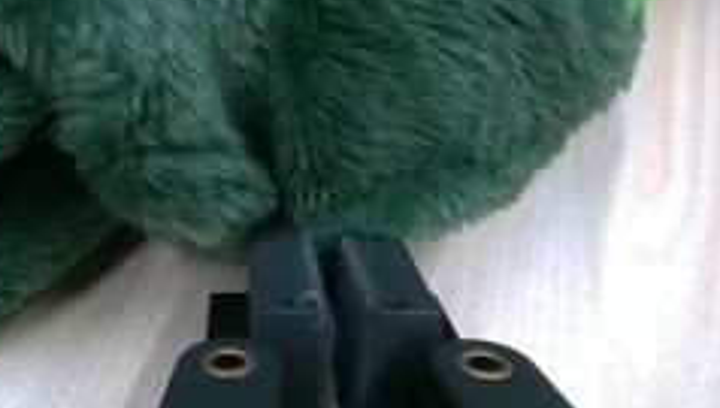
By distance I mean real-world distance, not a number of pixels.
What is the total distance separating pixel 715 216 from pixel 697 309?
2.2 cm

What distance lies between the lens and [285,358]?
7.4 cm

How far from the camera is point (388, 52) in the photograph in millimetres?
81

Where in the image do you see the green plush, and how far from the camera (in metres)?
[267, 210], 0.089 metres

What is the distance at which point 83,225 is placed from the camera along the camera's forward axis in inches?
3.48

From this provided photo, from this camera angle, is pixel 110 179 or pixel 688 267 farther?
pixel 688 267

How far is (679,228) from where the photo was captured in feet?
0.455

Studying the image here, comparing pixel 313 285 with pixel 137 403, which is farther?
pixel 137 403

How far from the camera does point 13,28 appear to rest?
2.99 inches

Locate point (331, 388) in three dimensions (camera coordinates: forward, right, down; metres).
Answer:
(0.081, -0.004, 0.023)

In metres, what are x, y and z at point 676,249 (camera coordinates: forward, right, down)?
(0.136, 0.060, 0.009)

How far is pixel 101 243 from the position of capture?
113 millimetres

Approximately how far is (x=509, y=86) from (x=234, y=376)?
0.160 feet

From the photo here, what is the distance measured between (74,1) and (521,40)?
0.178 feet

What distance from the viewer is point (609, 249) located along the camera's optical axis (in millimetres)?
133

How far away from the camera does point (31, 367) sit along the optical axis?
10.1cm

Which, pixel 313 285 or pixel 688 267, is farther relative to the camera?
pixel 688 267
